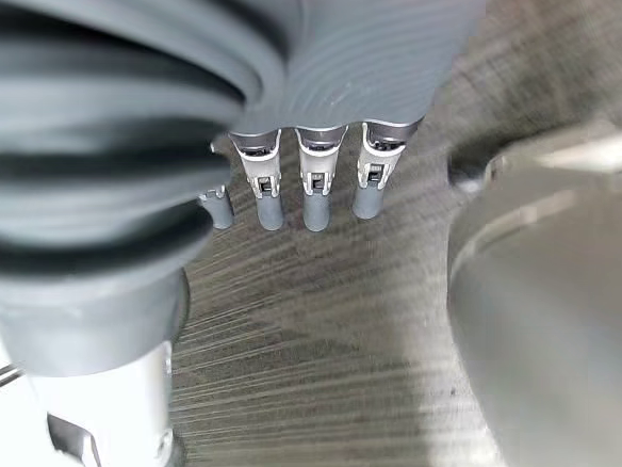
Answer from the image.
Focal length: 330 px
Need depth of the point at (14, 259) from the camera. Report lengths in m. It's about 0.047 m away.
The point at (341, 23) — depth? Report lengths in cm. The camera is 7.1 cm from the point at (341, 23).
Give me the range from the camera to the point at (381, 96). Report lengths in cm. Roughly 10.4 cm from the viewpoint.
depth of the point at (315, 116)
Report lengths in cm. The camera is 10.7 cm from the point at (315, 116).
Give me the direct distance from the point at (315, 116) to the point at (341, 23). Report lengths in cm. roughly 3.7 cm
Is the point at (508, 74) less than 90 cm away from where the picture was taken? yes
